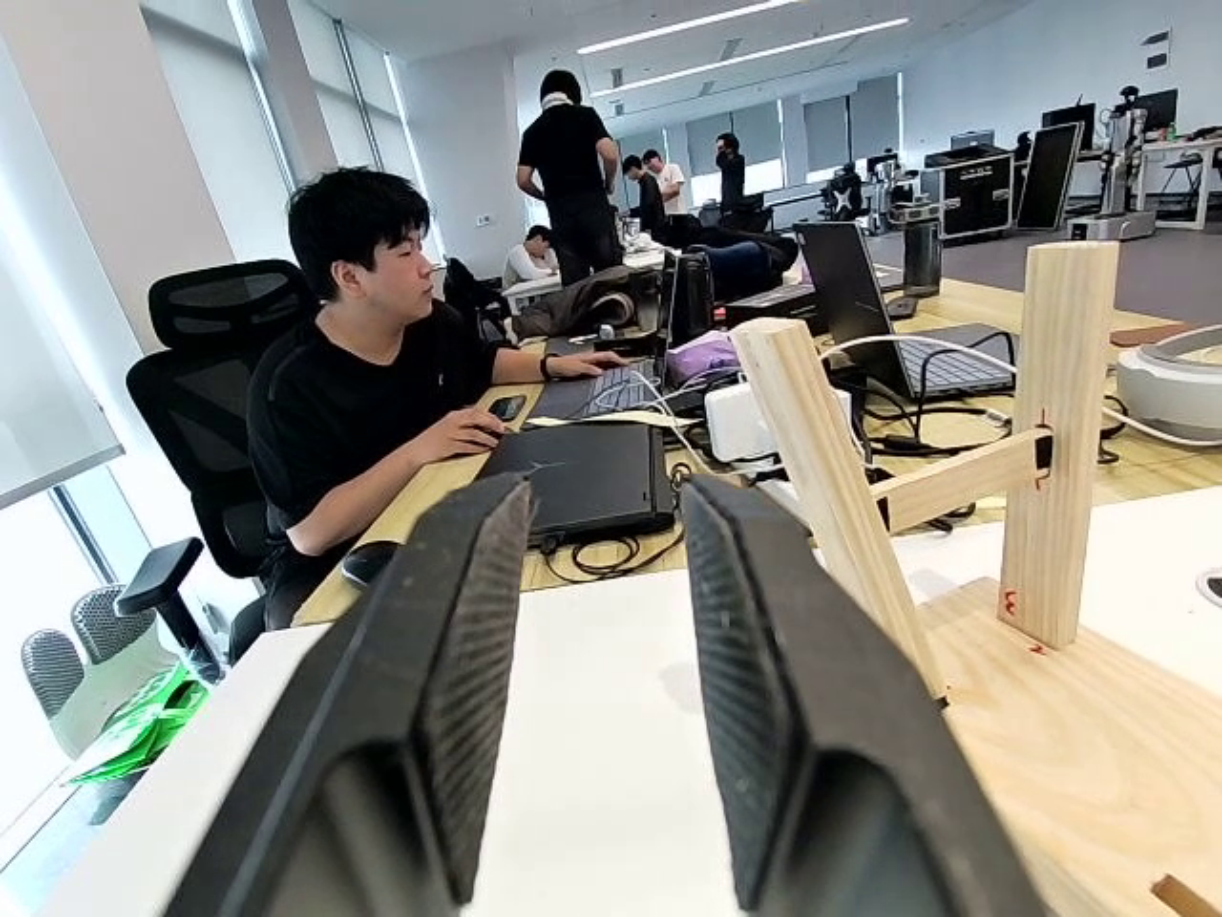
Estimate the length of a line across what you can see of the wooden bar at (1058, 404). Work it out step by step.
Actual size ≈ 20.4 cm
Edges: (1036, 637), (1074, 243)
Size in pixels = sqrt((1074 - 1036)^2 + (637 - 243)^2) = 396 px
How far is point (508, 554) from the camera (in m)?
0.084
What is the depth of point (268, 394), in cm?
92.1
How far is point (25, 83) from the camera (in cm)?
106.4
